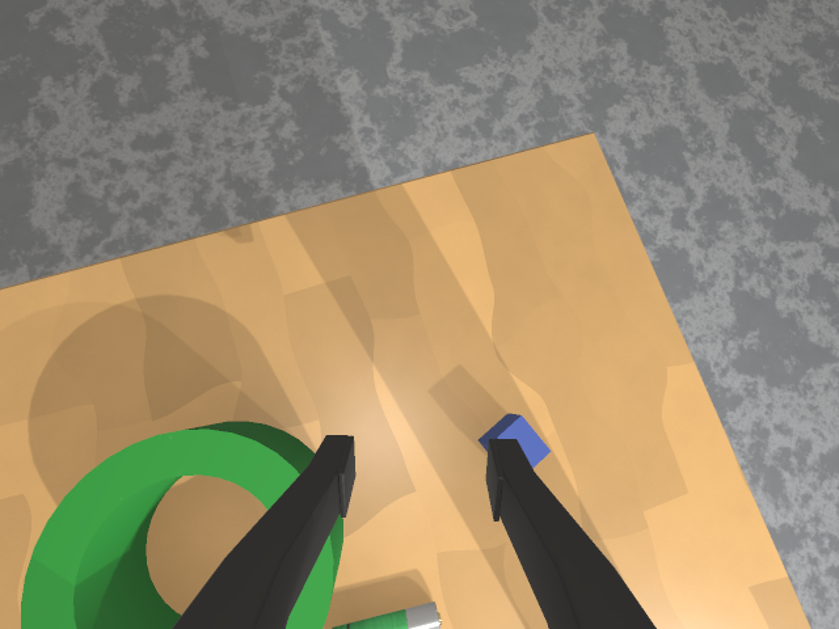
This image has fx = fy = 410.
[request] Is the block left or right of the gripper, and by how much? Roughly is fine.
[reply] right by 5 centimeters
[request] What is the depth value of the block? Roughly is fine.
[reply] 20 centimeters
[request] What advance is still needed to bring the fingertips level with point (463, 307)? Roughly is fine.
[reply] 11 centimeters
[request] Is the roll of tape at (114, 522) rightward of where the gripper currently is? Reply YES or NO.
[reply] NO
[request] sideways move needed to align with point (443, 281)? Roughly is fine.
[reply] right by 1 centimeter
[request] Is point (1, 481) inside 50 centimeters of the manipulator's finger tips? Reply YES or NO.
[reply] YES
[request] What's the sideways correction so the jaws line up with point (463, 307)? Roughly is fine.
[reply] right by 2 centimeters
